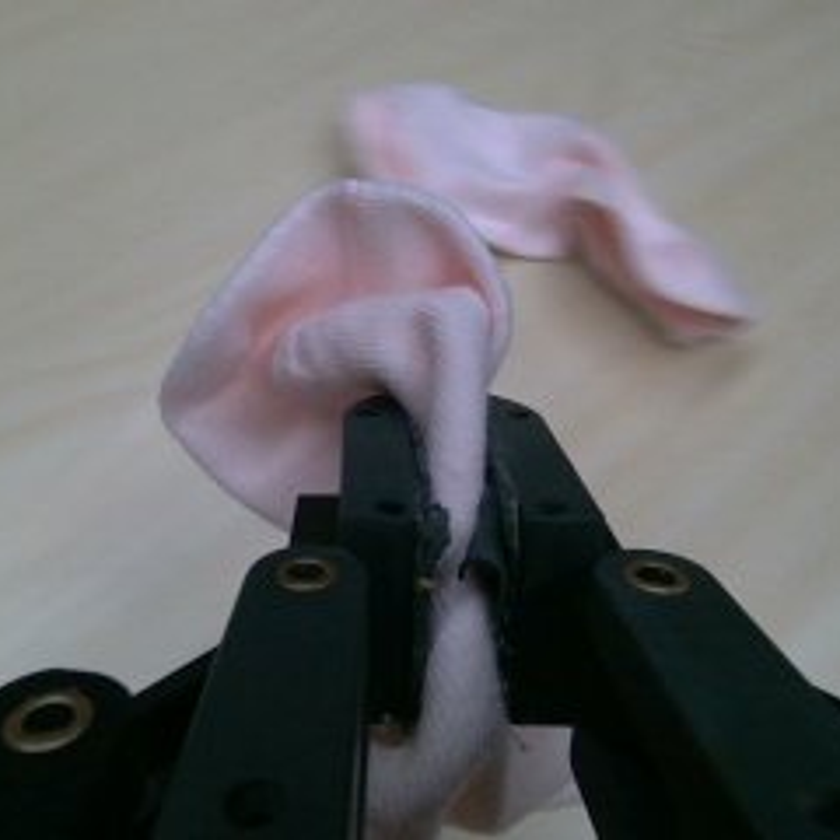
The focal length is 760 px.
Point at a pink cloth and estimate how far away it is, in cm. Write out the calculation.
Location: (544, 187)
Opposite edges: (368, 94), (739, 291)
Apparent size = √((739 - 368)² + (291 - 94)²) = 420 px
Physical size ≈ 14.6 cm
Distance = focal length × physical size / apparent size = 760 × 14.6 / 420 = 26.4 cm
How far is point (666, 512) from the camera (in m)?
0.213
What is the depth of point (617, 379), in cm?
23.7
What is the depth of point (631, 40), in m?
0.333
